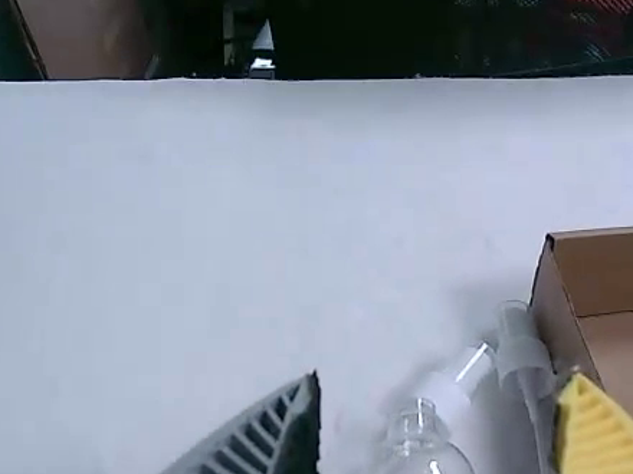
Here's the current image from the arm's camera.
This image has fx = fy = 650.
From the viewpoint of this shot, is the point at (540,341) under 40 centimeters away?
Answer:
Yes
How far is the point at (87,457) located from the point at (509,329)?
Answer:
Approximately 19.0 centimeters
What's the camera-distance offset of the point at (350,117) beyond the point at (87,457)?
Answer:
Approximately 17.4 centimeters
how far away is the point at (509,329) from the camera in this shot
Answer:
Approximately 28.6 centimeters
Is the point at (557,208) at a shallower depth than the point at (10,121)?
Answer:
Yes
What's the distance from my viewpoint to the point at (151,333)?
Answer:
Approximately 33.5 centimeters
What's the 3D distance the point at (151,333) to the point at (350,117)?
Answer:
Approximately 20.7 centimeters
